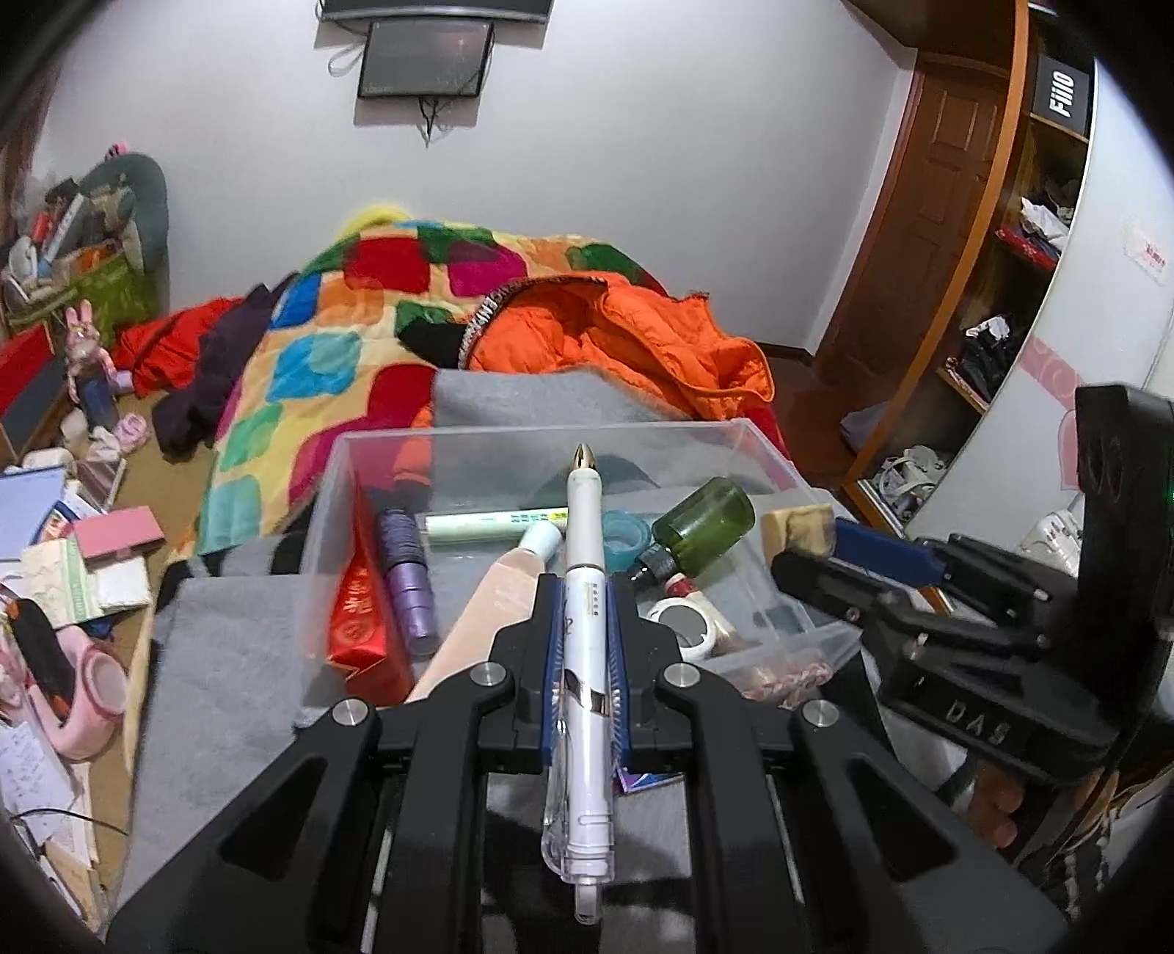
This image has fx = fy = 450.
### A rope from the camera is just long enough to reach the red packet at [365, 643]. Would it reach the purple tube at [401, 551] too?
No.

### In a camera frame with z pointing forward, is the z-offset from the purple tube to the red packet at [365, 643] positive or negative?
Negative.

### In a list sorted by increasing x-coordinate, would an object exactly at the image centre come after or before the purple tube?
After.

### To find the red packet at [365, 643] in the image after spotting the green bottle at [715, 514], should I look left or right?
Left.

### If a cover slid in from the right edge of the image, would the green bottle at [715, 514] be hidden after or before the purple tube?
Before.

